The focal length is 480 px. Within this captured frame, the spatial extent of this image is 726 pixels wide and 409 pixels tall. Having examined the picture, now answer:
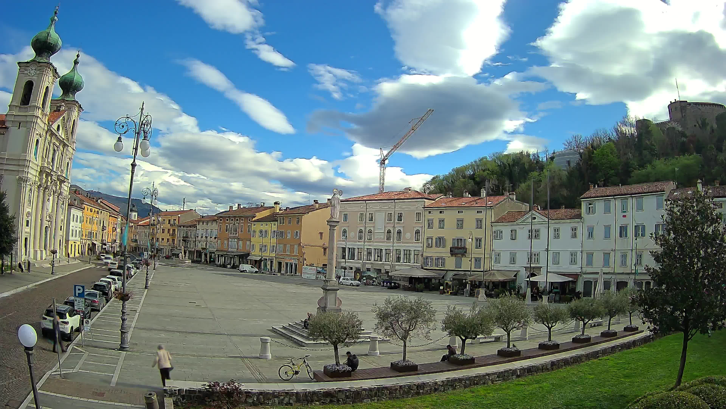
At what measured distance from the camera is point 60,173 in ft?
236

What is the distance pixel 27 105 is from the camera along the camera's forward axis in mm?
57938

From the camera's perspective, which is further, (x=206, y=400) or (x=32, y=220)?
(x=32, y=220)

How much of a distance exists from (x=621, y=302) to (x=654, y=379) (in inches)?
358

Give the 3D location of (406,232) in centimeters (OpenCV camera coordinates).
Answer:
(591, 391, 6662)

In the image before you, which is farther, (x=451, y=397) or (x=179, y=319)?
(x=179, y=319)

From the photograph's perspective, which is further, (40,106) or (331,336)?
(40,106)

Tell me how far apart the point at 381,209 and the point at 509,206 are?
17849 mm

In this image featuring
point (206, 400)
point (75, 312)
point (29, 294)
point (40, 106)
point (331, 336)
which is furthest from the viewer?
point (40, 106)

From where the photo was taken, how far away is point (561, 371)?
17312 mm

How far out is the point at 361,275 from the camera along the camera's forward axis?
226ft

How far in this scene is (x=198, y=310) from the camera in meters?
30.4

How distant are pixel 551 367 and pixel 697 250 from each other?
21.4 feet

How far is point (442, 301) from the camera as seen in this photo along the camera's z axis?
149 feet

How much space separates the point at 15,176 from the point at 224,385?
57.8 metres

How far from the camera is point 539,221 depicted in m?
54.2

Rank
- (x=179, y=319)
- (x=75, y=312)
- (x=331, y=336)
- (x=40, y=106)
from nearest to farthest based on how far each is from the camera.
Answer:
(x=331, y=336)
(x=75, y=312)
(x=179, y=319)
(x=40, y=106)

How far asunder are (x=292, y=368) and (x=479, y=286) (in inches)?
1794

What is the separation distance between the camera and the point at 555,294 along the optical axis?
4881 cm

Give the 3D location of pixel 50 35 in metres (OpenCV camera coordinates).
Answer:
(-39.84, -21.52, 61.75)

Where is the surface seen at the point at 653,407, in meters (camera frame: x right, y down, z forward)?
(5.77, 4.02, 9.63)

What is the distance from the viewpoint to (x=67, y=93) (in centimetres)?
7988

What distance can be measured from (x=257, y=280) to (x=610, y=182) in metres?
57.7
